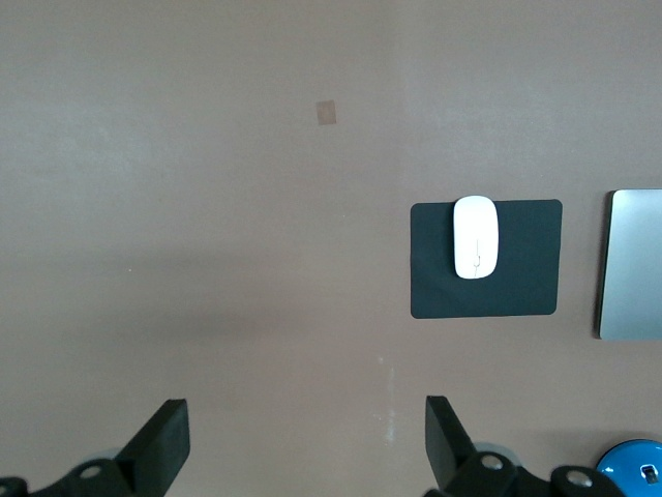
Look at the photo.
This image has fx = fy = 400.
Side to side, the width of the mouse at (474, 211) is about 6cm.
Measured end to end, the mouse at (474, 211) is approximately 11cm.
